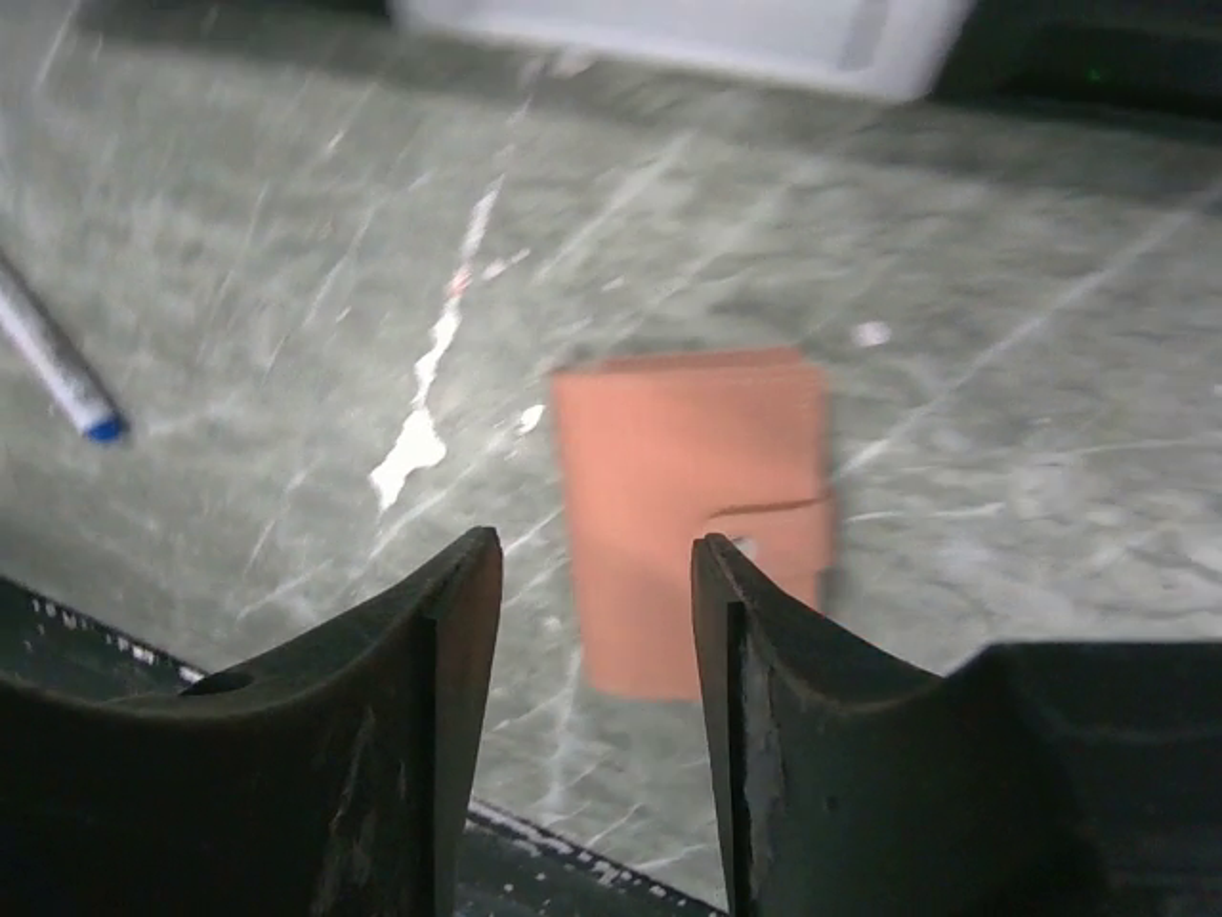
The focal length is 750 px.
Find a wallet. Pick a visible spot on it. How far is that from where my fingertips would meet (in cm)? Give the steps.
Where the fingertips would meet: at (609, 538), depth: about 14.9 cm
Wallet: at (684, 447), depth: about 21.4 cm
Forward = object depth - fingertip depth = 21.4 - 14.9 = 6.5 cm
Right of the fingertips: about 2.0 cm
Down from the fingertips: about -1.8 cm
Straight-line distance = sqrt(forward^2 + right^2 + down^2) = sqrt(6.5^2 + 2.0^2 + (-1.8)^2) = 7.0 cm
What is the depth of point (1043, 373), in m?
0.212
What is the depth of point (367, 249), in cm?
22.8
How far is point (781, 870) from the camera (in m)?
0.078
